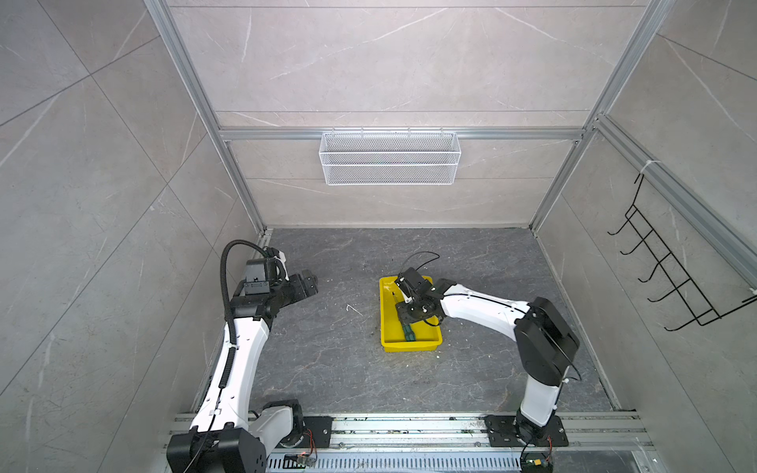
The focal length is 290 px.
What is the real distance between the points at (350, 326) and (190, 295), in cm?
47.6
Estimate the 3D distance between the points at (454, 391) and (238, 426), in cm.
60.1
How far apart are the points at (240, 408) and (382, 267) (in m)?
0.73
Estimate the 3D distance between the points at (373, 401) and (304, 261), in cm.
57.0
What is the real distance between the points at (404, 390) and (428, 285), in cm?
32.8
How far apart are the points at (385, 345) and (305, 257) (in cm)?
50.2
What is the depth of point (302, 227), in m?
1.25
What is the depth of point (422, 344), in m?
0.84
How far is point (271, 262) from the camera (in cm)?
61.2
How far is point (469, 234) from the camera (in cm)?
121.7
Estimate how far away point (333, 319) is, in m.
0.96
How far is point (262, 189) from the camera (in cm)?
112.1
